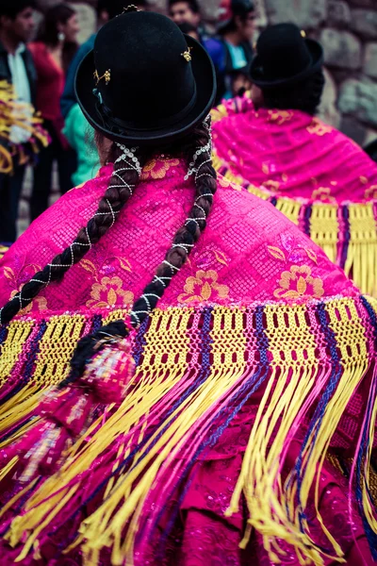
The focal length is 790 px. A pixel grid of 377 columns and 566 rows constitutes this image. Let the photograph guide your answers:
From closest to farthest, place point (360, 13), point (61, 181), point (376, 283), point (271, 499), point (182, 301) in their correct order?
point (271, 499), point (182, 301), point (376, 283), point (61, 181), point (360, 13)

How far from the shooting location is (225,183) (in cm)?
206

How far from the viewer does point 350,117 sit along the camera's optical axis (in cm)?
794

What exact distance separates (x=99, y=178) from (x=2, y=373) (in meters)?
0.55

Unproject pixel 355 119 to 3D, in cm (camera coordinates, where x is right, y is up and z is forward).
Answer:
(169, 165, 795)

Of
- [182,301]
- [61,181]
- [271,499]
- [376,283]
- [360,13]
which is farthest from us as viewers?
[360,13]

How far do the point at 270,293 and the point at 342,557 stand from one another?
24.5 inches

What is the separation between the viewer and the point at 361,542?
166cm

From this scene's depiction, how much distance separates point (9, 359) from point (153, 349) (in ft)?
1.20

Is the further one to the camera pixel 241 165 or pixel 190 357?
pixel 241 165

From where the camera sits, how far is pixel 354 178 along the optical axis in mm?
3500

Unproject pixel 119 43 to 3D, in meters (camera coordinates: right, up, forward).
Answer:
(-0.16, 0.56, 1.86)

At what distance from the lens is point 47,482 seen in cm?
161

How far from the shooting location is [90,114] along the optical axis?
2014mm

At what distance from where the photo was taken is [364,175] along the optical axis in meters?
3.50

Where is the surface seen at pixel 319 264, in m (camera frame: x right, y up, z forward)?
(0.33, 0.05, 1.98)

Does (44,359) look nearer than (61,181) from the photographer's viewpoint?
Yes

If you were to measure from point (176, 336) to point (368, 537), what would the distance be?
609 millimetres

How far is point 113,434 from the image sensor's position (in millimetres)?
1702

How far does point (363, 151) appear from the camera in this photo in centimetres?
365

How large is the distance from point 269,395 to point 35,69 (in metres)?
4.31

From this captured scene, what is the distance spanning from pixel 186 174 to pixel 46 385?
63 cm

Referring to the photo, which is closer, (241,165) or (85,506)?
(85,506)
